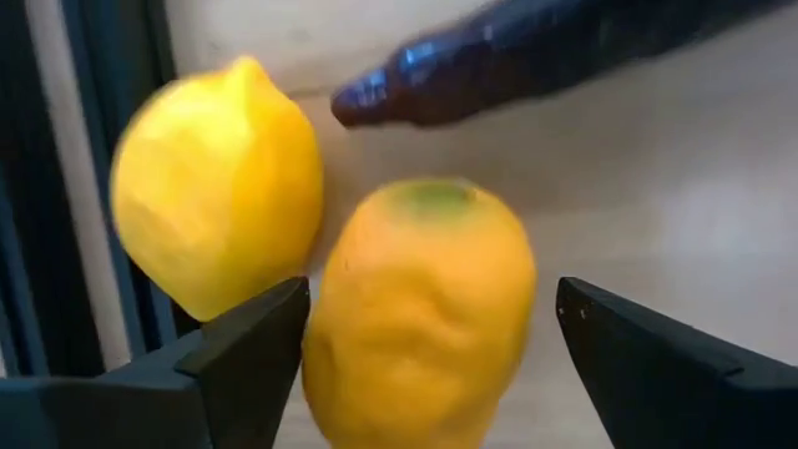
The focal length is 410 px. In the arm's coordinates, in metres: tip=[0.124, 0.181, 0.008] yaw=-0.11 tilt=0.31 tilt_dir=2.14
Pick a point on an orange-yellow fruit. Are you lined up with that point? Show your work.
Orange-yellow fruit: pixel (417, 331)
Where the gripper would land: (438, 298)
Offset right in the image ~ -0.001 m
Offset up in the image ~ 0.002 m
Image right, in the arm's axes = (cos(yaw), sin(yaw)) = (cos(-0.11), sin(-0.11)) = (0.994, -0.110)
Image up, in the arm's axes = (-sin(yaw), cos(yaw)) = (0.110, 0.994)
Move = offset right * image right + offset up * image up = -0.001 * (0.994, -0.110) + 0.002 * (0.110, 0.994) = (-0.001, 0.002) m
New position = tip + move = (0.124, 0.181) + (-0.001, 0.002) = (0.123, 0.183) m
Length of the move = sqrt((-0.001)**2 + 0.002**2) = 0.002 m
Lined up (within 0.02 m)? 0.002 < 0.02, so yes
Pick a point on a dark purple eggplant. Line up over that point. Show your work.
Dark purple eggplant: pixel (524, 56)
Where the gripper would land: (438, 298)
Offset right in the image ~ 0.020 m
Offset up in the image ~ 0.062 m
Image right, in the arm's axes = (cos(yaw), sin(yaw)) = (cos(-0.11), sin(-0.11)) = (0.994, -0.110)
Image up, in the arm's axes = (-sin(yaw), cos(yaw)) = (0.110, 0.994)
Move = offset right * image right + offset up * image up = 0.020 * (0.994, -0.110) + 0.062 * (0.110, 0.994) = (0.027, 0.059) m
New position = tip + move = (0.124, 0.181) + (0.027, 0.059) = (0.151, 0.240) m
Length of the move = sqrt(0.027**2 + 0.059**2) = 0.065 m
Lined up before the move (within 0.02 m)? 0.065 >= 0.02, so no
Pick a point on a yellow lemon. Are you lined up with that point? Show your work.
Yellow lemon: pixel (218, 186)
Where the gripper would land: (438, 298)
Offset right in the image ~ -0.049 m
Offset up in the image ~ 0.031 m
Image right, in the arm's axes = (cos(yaw), sin(yaw)) = (cos(-0.11), sin(-0.11)) = (0.994, -0.110)
Image up, in the arm's axes = (-sin(yaw), cos(yaw)) = (0.110, 0.994)
Move = offset right * image right + offset up * image up = -0.049 * (0.994, -0.110) + 0.031 * (0.110, 0.994) = (-0.045, 0.036) m
New position = tip + move = (0.124, 0.181) + (-0.045, 0.036) = (0.079, 0.217) m
Length of the move = sqrt((-0.045)**2 + 0.036**2) = 0.058 m
Lined up (within 0.02 m)? 0.058 >= 0.02, so no
